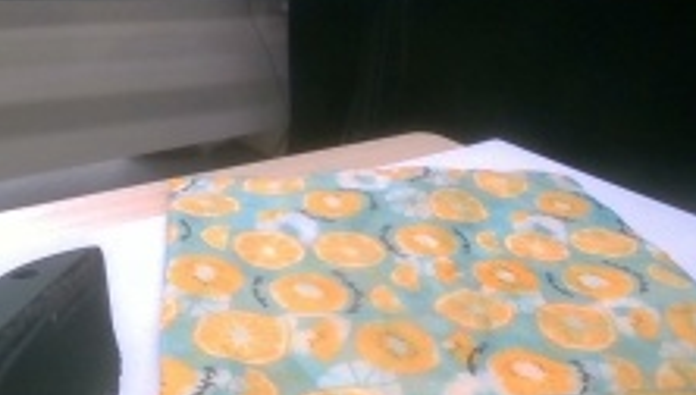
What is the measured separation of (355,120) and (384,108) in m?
0.118

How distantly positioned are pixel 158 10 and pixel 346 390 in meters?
1.501

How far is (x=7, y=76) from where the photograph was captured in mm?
1471

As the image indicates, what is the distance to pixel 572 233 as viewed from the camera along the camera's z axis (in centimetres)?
51.6

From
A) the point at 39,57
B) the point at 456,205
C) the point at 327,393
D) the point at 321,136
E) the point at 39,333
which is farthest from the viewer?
the point at 321,136

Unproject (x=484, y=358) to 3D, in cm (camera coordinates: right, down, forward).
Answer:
(7.4, 8.8, 36.3)

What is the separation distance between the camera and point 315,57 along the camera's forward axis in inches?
64.66

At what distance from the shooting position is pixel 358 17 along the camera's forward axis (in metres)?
1.625

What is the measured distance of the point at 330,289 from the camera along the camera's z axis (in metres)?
0.408

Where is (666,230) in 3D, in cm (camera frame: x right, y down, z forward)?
(26.0, 2.7, 54.8)

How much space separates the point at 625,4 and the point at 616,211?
0.586 m

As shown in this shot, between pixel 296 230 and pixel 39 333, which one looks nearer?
pixel 39 333

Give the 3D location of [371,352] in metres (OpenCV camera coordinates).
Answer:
(0.013, 0.083, 0.358)

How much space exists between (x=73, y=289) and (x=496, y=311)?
1.141ft

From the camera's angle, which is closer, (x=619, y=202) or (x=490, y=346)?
(x=490, y=346)

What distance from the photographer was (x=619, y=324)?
0.408 m

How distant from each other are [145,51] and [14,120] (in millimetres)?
347

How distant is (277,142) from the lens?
6.754 feet

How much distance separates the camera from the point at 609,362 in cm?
37.1

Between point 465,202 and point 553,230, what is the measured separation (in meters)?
0.073

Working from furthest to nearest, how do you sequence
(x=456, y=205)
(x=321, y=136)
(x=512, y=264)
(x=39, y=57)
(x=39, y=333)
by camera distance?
(x=321, y=136) > (x=39, y=57) > (x=456, y=205) > (x=512, y=264) > (x=39, y=333)

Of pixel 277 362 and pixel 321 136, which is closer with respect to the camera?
pixel 277 362

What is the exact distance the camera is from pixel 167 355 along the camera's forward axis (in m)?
0.329
